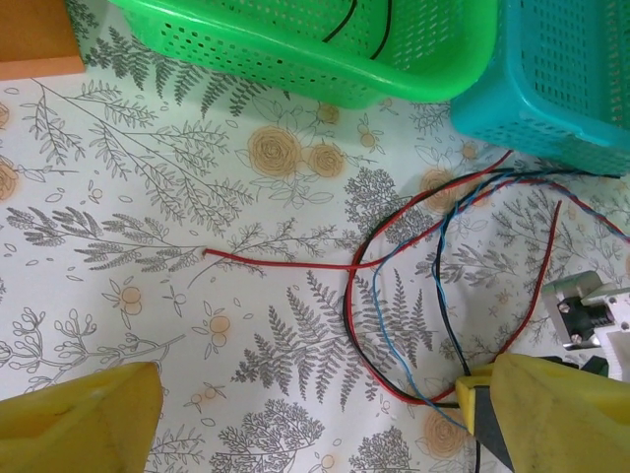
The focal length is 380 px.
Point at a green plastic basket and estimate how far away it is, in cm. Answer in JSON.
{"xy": [311, 48], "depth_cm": 19.7}
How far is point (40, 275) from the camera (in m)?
0.223
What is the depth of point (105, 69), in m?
0.253
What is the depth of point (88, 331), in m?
0.227
